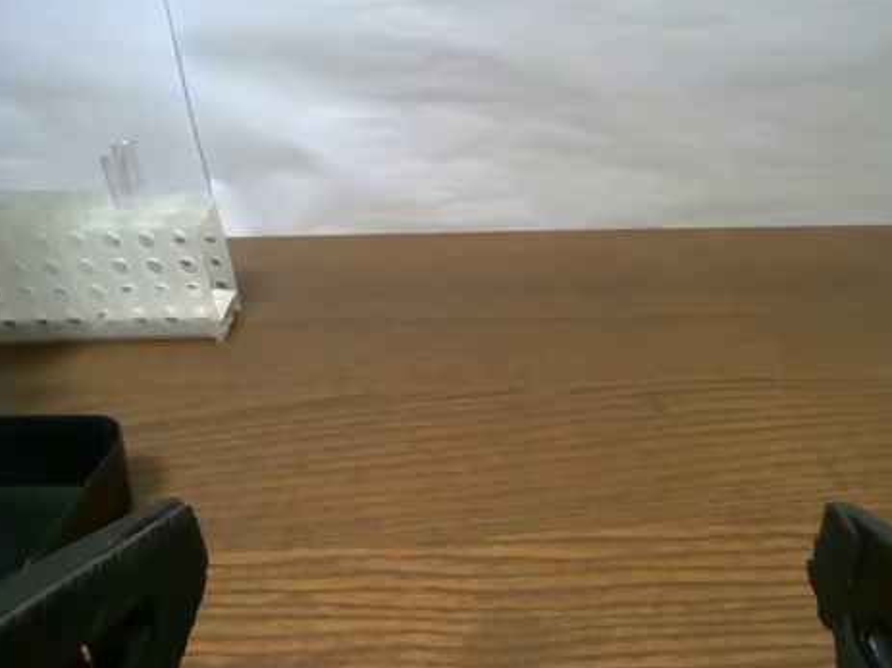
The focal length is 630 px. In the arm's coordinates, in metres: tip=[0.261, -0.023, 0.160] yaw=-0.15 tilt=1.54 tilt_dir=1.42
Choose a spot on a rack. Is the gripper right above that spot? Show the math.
Rack: at (120, 168)
Spot straight below the gripper: below the picture
Offset right in the picture ~ -0.267 m
Offset up in the picture ~ 0.352 m
Picture right, in the arm's axes = (cos(yaw), sin(yaw)) = (cos(-0.15), sin(-0.15)) = (0.989, -0.149)
Picture up, in the arm's axes = (-sin(yaw), cos(yaw)) = (0.149, 0.989)
Move = offset right * picture right + offset up * picture up = -0.267 * (0.989, -0.149) + 0.352 * (0.149, 0.989) = (-0.212, 0.388) m
Goal = tip + move = (0.261, -0.023) + (-0.212, 0.388) = (0.049, 0.365) m
Distance to move = sqrt((-0.212)**2 + 0.388**2) = 0.442 m
Lined up (within 0.02 m)? 0.442 >= 0.02, so no
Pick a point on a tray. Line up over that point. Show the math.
Tray: at (27, 491)
Spot straight below the gripper: below the picture
Offset right in the picture ~ -0.255 m
Offset up in the picture ~ 0.172 m
Picture right, in the arm's axes = (cos(yaw), sin(yaw)) = (cos(-0.15), sin(-0.15)) = (0.989, -0.149)
Picture up, in the arm's axes = (-sin(yaw), cos(yaw)) = (0.149, 0.989)
Move = offset right * picture right + offset up * picture up = -0.255 * (0.989, -0.149) + 0.172 * (0.149, 0.989) = (-0.227, 0.208) m
Goal = tip + move = (0.261, -0.023) + (-0.227, 0.208) = (0.034, 0.185) m
Distance to move = sqrt((-0.227)**2 + 0.208**2) = 0.308 m
Lined up to begin with (within 0.02 m)? 0.308 >= 0.02, so no
